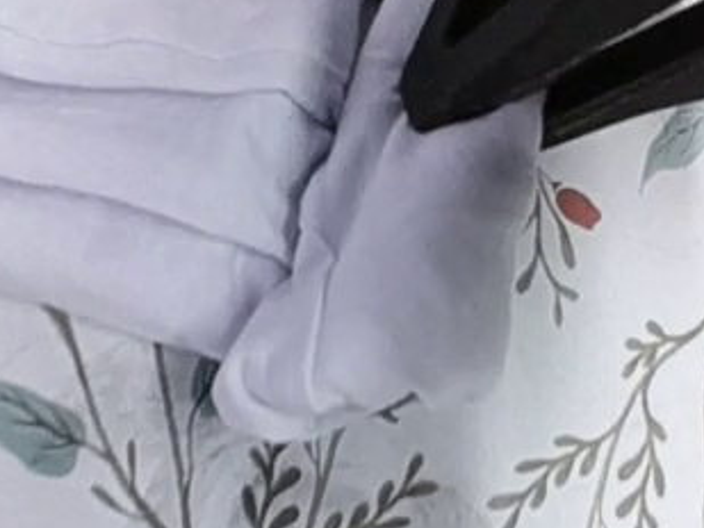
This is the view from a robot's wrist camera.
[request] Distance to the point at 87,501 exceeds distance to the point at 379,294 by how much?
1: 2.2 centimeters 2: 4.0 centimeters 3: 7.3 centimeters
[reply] 1
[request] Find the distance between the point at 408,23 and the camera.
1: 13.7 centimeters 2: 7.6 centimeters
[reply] 1
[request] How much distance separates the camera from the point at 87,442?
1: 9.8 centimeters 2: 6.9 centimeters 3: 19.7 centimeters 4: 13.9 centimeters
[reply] 4
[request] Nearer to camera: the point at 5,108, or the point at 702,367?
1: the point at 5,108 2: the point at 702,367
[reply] 1
